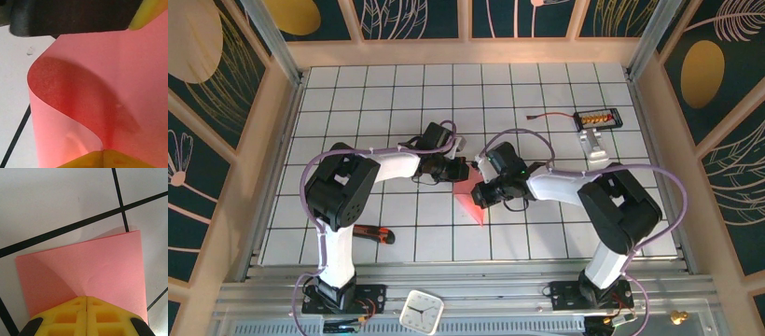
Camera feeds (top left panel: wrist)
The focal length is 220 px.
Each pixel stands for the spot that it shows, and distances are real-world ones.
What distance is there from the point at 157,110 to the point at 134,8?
51 mm

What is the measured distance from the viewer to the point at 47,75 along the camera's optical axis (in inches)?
4.25

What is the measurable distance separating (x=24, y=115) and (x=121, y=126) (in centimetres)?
6.4

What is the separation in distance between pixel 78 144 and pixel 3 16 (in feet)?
0.203

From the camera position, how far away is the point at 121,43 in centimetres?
10.5

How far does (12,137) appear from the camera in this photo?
0.146 meters

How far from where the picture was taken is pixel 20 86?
141mm

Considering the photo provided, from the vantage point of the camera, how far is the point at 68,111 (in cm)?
10.8

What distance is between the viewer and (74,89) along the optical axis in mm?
109

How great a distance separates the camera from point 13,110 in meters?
0.145

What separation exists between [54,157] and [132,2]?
0.078 metres

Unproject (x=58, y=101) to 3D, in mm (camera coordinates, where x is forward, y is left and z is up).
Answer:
(107, 12, -8)

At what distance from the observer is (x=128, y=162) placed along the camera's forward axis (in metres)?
0.078

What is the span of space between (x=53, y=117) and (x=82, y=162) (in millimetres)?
31

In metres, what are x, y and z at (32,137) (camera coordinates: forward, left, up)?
(0.137, 0.031, -0.032)

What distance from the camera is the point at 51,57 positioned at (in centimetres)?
11.0

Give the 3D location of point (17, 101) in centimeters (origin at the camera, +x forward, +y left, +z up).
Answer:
(14.3, 4.1, -1.1)

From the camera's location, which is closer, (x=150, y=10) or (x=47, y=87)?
(x=150, y=10)

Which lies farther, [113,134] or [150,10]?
[113,134]

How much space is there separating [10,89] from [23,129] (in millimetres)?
27

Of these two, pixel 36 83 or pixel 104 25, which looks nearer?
pixel 104 25
